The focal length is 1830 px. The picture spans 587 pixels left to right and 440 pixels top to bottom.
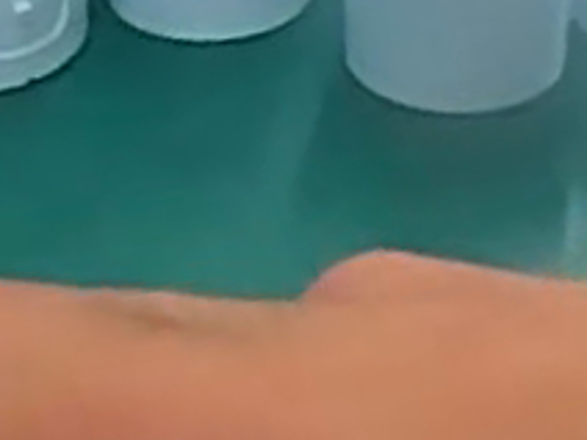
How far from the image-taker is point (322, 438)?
14.4cm

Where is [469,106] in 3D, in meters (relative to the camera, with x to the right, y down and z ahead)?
(0.039, -0.025, 0.406)

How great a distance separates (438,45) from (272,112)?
45mm

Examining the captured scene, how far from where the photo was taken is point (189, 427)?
142 millimetres

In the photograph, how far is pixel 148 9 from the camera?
0.44m

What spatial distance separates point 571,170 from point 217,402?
253 mm

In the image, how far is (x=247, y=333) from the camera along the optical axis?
0.482ft

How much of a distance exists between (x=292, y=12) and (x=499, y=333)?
0.943ft

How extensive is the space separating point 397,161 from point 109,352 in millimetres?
263

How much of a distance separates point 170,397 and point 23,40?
28.4 centimetres

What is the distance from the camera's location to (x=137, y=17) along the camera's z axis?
0.44m

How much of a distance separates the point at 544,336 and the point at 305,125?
0.26 m

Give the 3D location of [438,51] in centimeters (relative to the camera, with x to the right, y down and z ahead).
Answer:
(3.2, -3.7, 39.8)

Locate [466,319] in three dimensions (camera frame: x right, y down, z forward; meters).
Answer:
(0.015, 0.008, 0.154)

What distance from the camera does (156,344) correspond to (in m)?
0.14

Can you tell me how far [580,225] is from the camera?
0.38 meters

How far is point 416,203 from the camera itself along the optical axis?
391 mm

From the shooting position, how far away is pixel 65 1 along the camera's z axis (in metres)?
0.41
